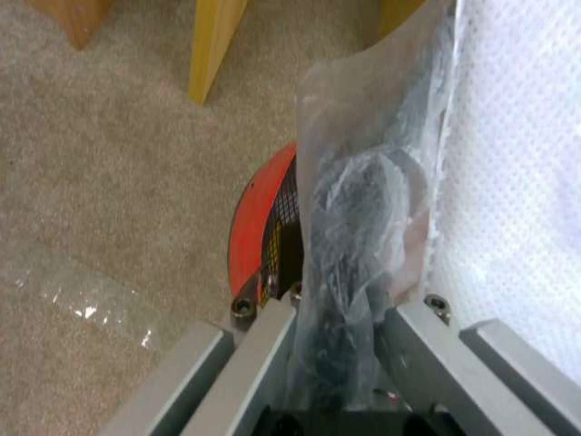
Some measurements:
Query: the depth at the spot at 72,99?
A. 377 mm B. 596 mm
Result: A
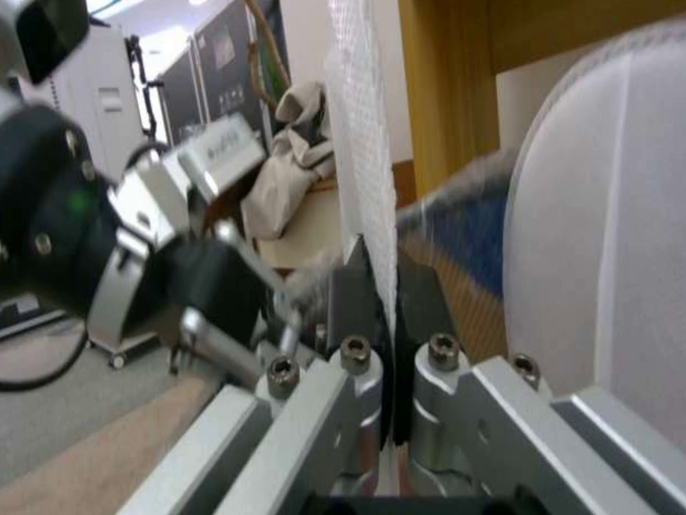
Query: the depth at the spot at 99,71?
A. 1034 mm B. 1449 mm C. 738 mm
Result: B
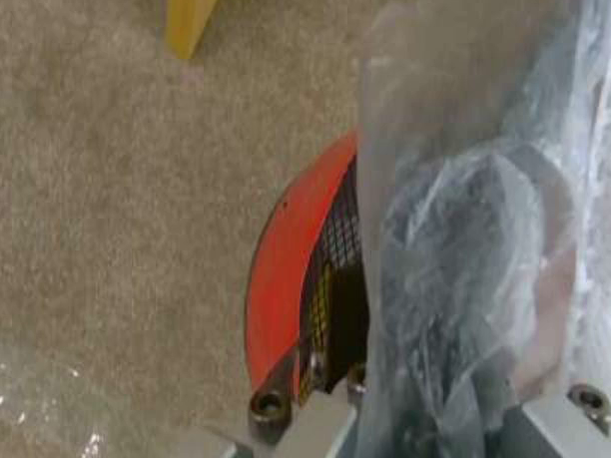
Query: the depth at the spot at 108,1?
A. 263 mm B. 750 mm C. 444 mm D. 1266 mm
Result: C
